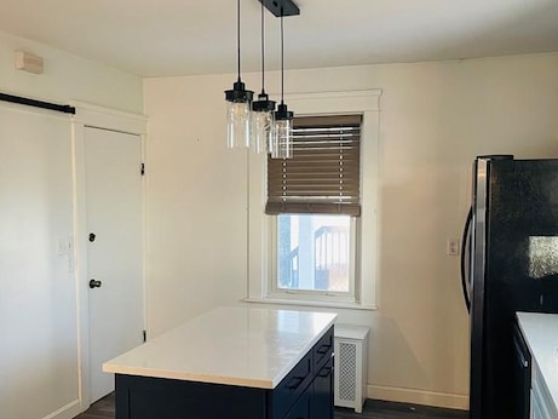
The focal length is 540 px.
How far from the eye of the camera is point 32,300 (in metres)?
3.33

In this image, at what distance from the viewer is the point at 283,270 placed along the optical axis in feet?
14.3

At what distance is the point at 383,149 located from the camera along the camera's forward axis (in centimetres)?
398

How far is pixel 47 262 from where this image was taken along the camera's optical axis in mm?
3464

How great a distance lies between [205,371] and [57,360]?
200cm

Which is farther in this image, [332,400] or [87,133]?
[87,133]

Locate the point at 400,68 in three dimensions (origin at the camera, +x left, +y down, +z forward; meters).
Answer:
(-0.86, -1.01, 3.94)

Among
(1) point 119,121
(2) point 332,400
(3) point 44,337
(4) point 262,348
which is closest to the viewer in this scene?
(4) point 262,348

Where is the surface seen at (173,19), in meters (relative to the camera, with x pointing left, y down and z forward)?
(0.56, -1.00, 2.92)

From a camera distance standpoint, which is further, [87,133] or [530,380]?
[87,133]

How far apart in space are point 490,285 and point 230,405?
1737 millimetres

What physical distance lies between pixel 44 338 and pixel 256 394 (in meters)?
2.08

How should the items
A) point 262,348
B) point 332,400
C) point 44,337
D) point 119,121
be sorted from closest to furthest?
1. point 262,348
2. point 332,400
3. point 44,337
4. point 119,121

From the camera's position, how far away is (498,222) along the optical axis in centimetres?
298

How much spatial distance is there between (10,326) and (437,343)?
2.85m

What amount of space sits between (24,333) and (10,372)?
0.78ft

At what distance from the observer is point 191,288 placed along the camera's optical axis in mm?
4463

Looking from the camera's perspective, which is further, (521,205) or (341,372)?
(341,372)

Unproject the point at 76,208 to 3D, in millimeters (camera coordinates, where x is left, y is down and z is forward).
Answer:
(1376, -3, 3683)

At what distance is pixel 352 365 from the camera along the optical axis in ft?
12.5

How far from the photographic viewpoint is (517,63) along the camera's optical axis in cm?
372

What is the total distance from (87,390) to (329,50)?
2889mm

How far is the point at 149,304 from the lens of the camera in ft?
14.9
